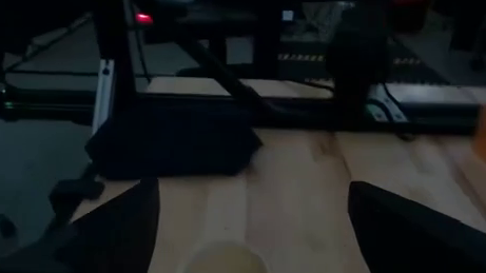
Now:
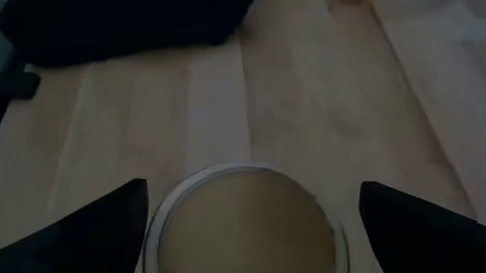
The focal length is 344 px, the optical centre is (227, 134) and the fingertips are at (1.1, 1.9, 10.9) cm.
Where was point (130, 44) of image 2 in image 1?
[170, 170]
